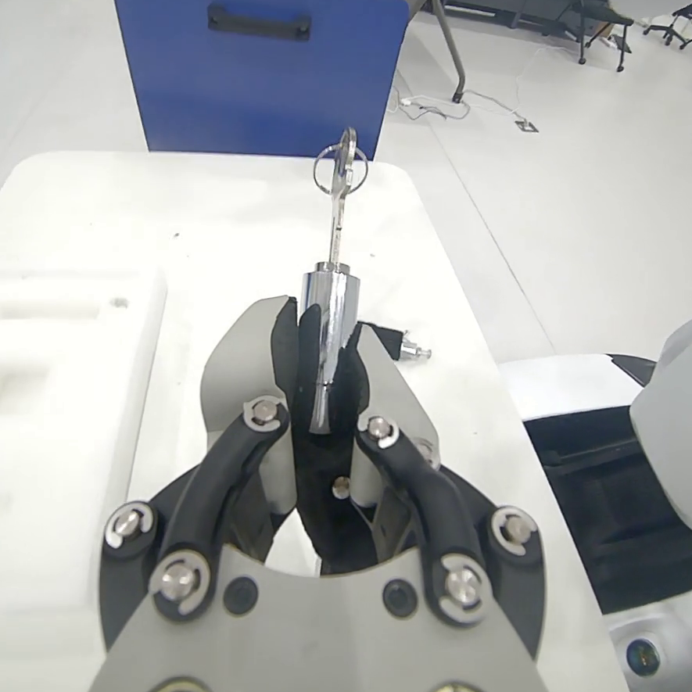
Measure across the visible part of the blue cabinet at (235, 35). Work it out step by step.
Real span ≈ 40.7 cm
Edges: (121, 31), (401, 42)
Span in the image = sqrt((401 - 121)^2 + (42 - 31)^2) = 280 px
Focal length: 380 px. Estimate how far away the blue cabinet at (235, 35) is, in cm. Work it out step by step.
Distance from the camera = focal length * real span / span in the image = 380 * 40.7 / 280 = 55.2 cm
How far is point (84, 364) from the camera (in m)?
0.320
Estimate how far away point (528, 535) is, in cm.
7.0
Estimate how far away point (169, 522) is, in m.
0.069
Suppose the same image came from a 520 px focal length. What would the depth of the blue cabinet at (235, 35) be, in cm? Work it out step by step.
Distance from the camera = focal length * real span / span in the image = 520 * 40.7 / 280 = 75.6 cm
